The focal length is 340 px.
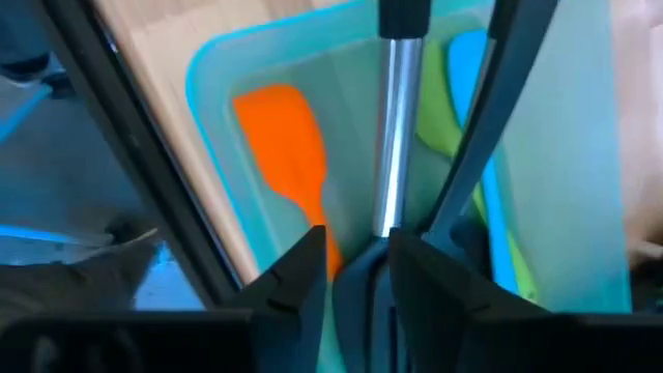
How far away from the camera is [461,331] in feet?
0.20

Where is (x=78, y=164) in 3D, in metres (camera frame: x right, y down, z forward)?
(-0.579, -0.049, 0.766)

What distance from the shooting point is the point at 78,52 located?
155 mm

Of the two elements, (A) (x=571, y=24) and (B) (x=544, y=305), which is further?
(B) (x=544, y=305)

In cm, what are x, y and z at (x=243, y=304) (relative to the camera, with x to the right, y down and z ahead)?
(-1.5, 2.1, 6.0)

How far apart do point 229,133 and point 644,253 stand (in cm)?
35.2

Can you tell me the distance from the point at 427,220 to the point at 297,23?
134mm

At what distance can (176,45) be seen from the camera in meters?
0.17

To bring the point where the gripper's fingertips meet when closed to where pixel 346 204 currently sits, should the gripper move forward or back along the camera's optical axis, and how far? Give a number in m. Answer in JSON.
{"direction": "forward", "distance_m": 0.088}

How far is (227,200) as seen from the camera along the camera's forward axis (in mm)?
187

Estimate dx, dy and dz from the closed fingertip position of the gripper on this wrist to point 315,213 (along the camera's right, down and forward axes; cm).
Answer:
(-1.9, -0.2, 8.7)

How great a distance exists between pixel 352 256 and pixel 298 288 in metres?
0.14

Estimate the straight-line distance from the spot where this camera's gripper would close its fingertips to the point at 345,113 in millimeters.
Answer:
102

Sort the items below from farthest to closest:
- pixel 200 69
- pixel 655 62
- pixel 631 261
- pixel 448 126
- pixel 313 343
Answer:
pixel 631 261, pixel 655 62, pixel 448 126, pixel 200 69, pixel 313 343

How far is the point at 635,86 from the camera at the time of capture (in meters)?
0.25

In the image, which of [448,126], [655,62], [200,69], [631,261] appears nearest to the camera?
[200,69]

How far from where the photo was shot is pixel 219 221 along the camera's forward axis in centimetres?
18.9

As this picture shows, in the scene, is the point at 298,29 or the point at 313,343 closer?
the point at 313,343

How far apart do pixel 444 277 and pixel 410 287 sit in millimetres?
15

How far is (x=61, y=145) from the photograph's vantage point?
74.7 centimetres

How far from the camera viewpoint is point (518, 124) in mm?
227

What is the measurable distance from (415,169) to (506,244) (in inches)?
3.71

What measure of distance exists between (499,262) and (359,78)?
16.0cm

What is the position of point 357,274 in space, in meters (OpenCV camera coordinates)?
(0.016, 0.051, 0.194)

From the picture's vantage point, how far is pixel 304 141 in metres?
0.19

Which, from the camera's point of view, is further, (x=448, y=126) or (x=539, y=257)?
(x=539, y=257)

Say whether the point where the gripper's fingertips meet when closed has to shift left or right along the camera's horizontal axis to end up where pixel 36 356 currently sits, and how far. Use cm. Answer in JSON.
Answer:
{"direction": "left", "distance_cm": 4.1}
